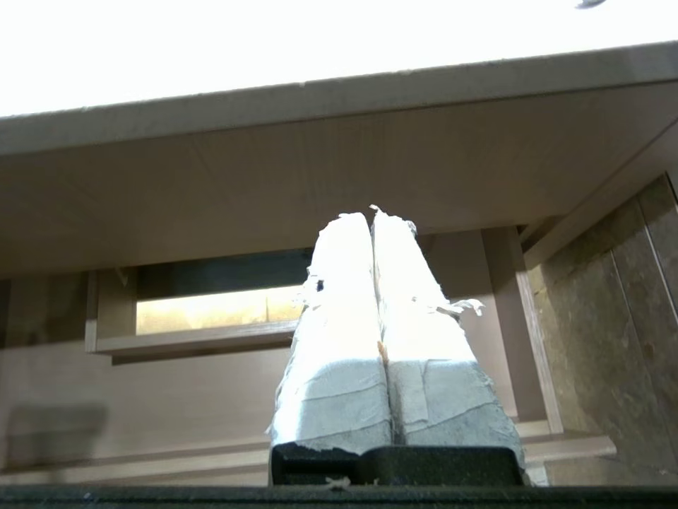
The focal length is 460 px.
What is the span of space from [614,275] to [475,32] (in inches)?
20.01

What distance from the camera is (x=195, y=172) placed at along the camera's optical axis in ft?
1.278

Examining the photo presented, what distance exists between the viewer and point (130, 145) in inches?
13.39

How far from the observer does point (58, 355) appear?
30.89 inches

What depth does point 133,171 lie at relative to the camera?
0.378 meters

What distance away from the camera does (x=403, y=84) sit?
277 millimetres

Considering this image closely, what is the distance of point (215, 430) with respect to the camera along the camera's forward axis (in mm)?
749

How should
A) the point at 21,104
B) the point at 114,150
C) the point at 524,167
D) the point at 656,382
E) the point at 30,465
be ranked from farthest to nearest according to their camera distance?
the point at 30,465 > the point at 656,382 > the point at 524,167 > the point at 114,150 > the point at 21,104

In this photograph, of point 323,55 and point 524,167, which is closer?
point 323,55

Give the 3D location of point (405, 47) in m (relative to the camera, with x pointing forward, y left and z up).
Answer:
(0.271, -0.039, 0.125)

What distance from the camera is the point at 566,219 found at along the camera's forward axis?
623 mm

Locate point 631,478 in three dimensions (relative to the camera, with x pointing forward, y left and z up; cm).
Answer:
(64.6, -41.9, -32.2)

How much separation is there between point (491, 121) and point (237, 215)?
0.273m

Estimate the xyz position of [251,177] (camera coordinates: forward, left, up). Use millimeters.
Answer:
(412, 81, 70)

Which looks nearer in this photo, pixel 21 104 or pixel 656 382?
pixel 21 104

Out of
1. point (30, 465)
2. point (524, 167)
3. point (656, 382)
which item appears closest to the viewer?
point (524, 167)

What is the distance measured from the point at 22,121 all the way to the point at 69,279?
2.121 feet

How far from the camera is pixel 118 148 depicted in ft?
1.123

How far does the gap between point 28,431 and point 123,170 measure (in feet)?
2.082

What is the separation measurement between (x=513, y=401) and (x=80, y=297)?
30.86 inches

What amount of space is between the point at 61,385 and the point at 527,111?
83.1 centimetres

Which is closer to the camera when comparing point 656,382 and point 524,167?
point 524,167

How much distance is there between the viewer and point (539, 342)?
2.183 feet
